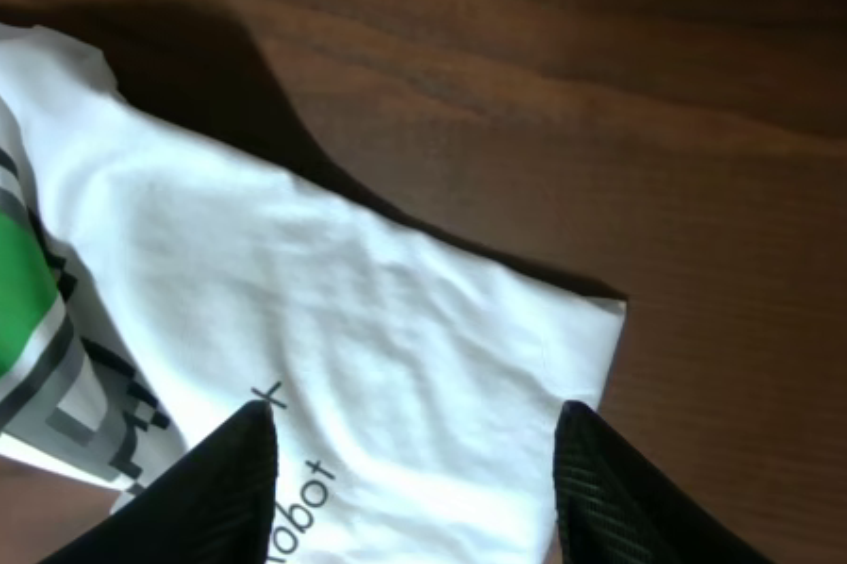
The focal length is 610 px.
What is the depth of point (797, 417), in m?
0.233
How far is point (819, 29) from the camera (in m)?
0.214
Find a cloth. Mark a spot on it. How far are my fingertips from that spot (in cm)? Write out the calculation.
Where the fingertips would meet: at (413, 450), depth: about 9.5 cm
Cloth: at (91, 278), depth: about 23.2 cm
Ahead = object depth - fingertip depth = 23.2 - 9.5 = 13.7 cm
Right of the fingertips: about -12.3 cm
Down from the fingertips: about -1.5 cm
Distance = sqrt(ahead^2 + right^2 + down^2) = sqrt(13.7^2 + (-12.3)^2 + (-1.5)^2) = 18.5 cm
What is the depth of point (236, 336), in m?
0.242
